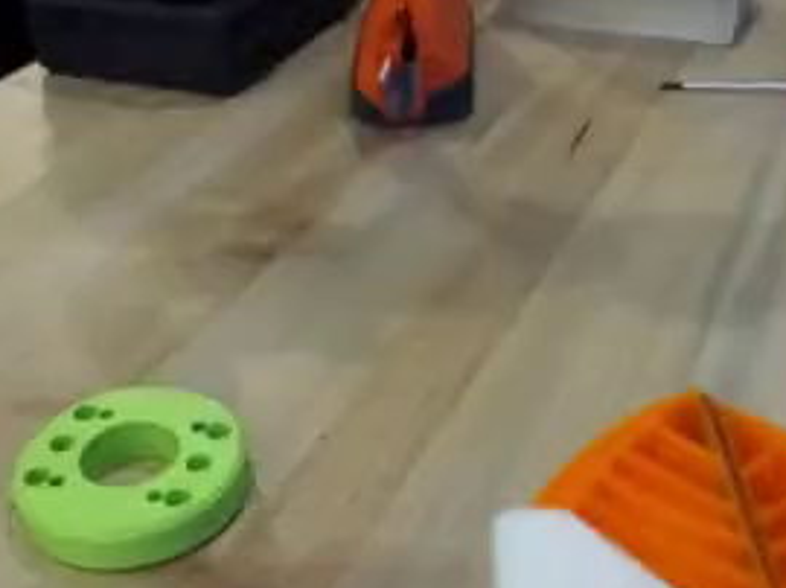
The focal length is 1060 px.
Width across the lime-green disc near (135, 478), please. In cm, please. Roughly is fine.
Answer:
9 cm.
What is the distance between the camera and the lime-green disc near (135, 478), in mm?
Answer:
421 mm.
